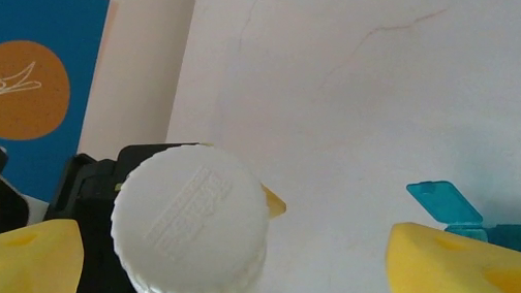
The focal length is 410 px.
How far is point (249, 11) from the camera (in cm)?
55.3
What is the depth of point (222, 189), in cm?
10.7
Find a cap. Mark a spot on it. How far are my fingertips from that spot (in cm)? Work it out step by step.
Where the fingertips would meet: at (234, 240), depth ~ 9.4 cm
Cap: at (190, 215), depth ~ 10.3 cm
Forward = object depth - fingertip depth = 10.3 - 9.4 = 0.9 cm
Right of the fingertips ~ -1.1 cm
Down from the fingertips ~ -0.3 cm
Total distance = sqrt(forward**2 + right**2 + down**2) = sqrt(0.9**2 + (-1.1)**2 + (-0.3)**2) = 1.5 cm
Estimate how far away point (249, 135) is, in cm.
49.2
